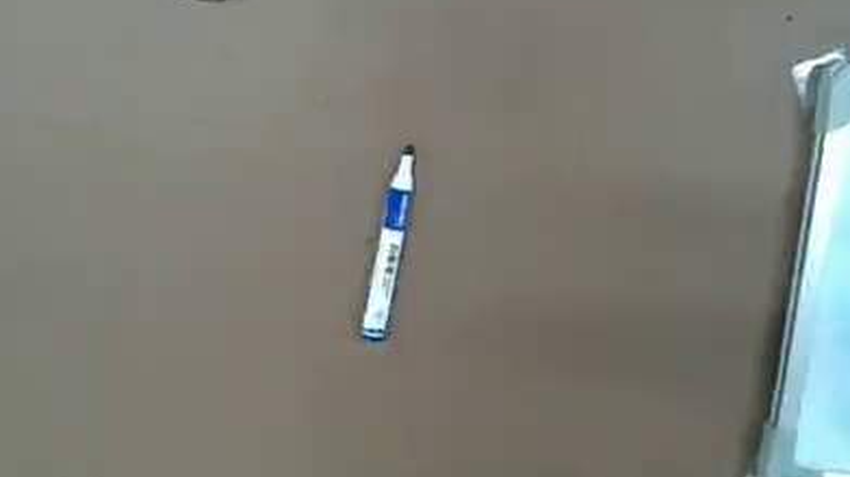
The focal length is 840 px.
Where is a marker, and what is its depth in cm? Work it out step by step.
Position in the image: (402, 185)
Edge pixels: (372, 339), (408, 147)
Apparent size = sqrt((408 - 372)^2 + (339 - 147)^2) = 195 px
Physical size ≈ 13.3 cm
Depth = focal length * physical size / apparent size = 840 * 13.3 / 195 = 57.3 cm
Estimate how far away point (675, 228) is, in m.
0.573
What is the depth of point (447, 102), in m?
0.568
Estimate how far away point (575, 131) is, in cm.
56.8
